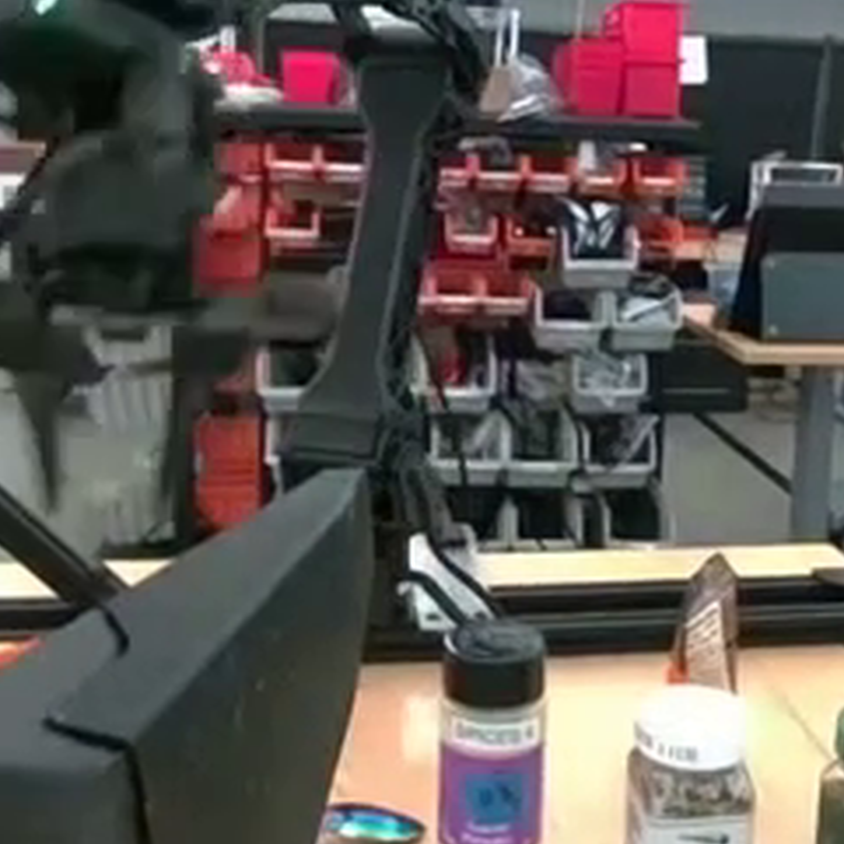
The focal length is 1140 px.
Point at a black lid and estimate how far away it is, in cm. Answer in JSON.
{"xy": [495, 649], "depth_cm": 47.9}
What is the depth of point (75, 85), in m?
0.445
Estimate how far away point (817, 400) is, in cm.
266.7
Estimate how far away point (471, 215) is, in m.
2.319
